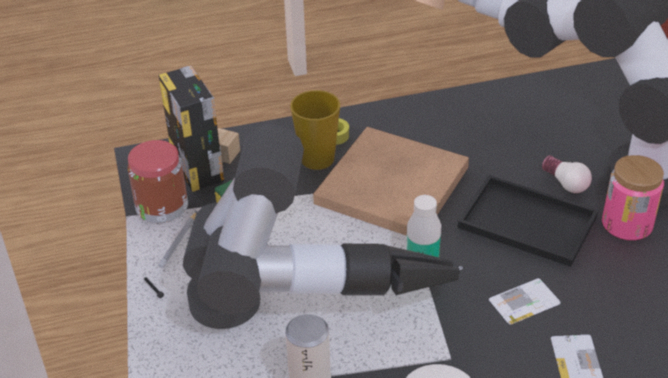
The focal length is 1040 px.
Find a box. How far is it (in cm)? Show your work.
Location: (192, 126)
Endpoints: (183, 68), (202, 188)
Apparent span = sqrt((202 - 183)^2 + (188 - 68)^2) = 121 px
True span: about 19.2 cm
Distance = focal length * true span / apparent span = 1040 * 19.2 / 121 = 165.0 cm
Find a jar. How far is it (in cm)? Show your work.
Location: (157, 181)
Endpoints: (149, 141), (165, 221)
Apparent span = sqrt((165 - 149)^2 + (221 - 141)^2) = 82 px
True span: about 12.4 cm
Distance = focal length * true span / apparent span = 1040 * 12.4 / 82 = 157.3 cm
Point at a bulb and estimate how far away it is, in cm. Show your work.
Location: (569, 174)
Endpoints: (542, 169), (590, 181)
Apparent span = sqrt((590 - 542)^2 + (181 - 169)^2) = 49 px
True span: about 7.8 cm
Distance = focal length * true span / apparent span = 1040 * 7.8 / 49 = 165.6 cm
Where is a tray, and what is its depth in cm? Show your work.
Location: (528, 220)
Endpoints: (471, 200), (585, 238)
Apparent span = sqrt((585 - 471)^2 + (238 - 200)^2) = 120 px
True span: about 18.2 cm
Distance = focal length * true span / apparent span = 1040 * 18.2 / 120 = 157.7 cm
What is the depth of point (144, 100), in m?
3.274
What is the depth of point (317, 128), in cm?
161.9
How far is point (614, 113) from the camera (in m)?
1.781
